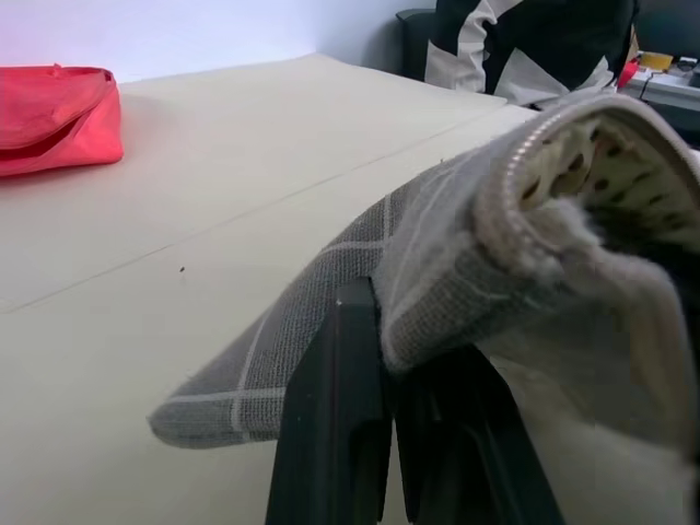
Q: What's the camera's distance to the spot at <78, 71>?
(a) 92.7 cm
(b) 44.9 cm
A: b
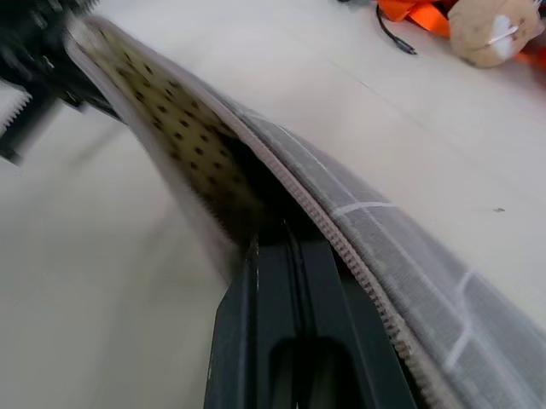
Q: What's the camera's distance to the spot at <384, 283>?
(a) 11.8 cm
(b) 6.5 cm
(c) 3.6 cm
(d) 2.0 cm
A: b
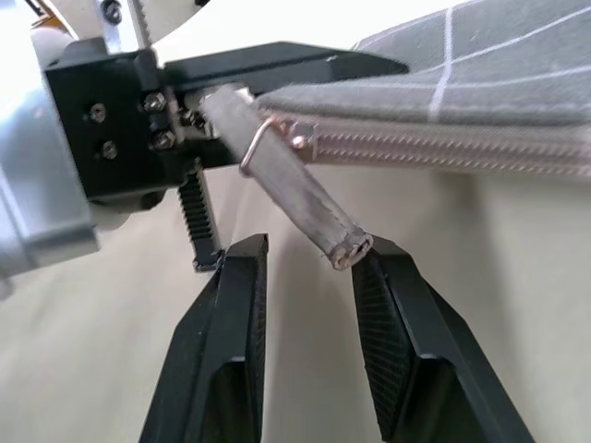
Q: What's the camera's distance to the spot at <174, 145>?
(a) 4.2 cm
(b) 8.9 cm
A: b
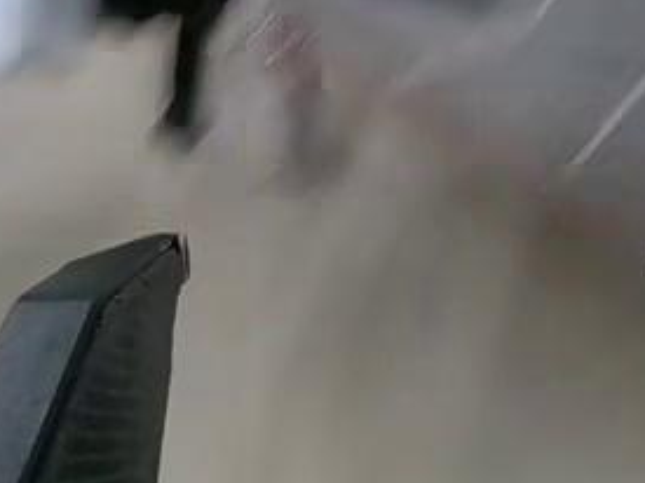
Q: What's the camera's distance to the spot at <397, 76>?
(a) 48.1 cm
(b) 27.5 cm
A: b
